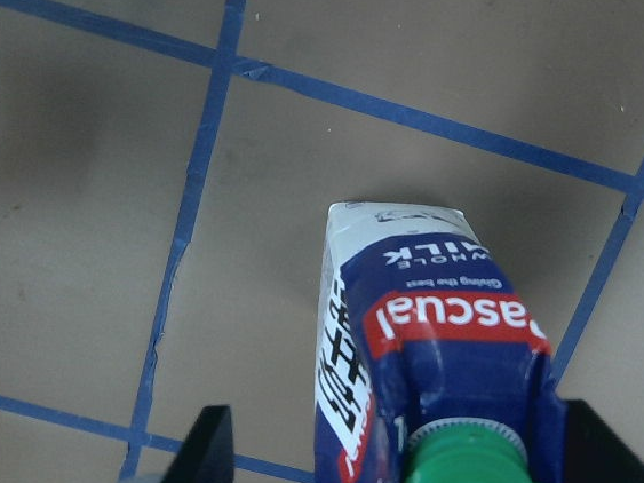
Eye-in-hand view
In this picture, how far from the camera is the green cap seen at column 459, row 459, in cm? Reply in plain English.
Seen from the camera, the green cap seen at column 459, row 459 lies at a depth of 11.9 cm.
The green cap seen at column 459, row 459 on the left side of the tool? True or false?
False
